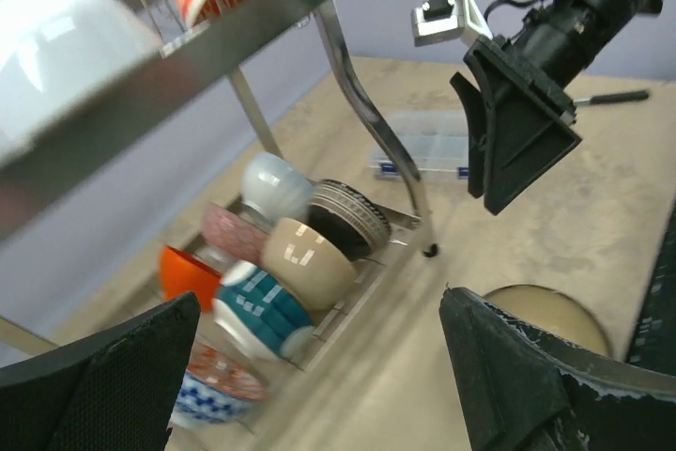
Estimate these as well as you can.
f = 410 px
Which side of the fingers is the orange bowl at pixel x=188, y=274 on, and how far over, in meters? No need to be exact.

It's 0.17 meters to the left.

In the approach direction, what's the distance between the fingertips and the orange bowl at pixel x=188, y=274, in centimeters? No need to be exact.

18 centimeters along the approach axis.

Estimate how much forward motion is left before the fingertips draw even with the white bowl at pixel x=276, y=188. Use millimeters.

Something like 295 millimeters.

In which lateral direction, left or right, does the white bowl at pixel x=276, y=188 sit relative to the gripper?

Left, judging by the image.

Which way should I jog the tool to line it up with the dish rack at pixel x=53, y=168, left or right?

Left for the dish rack at pixel x=53, y=168.

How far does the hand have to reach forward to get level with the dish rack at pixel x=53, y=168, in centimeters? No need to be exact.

Still 7 centimeters.

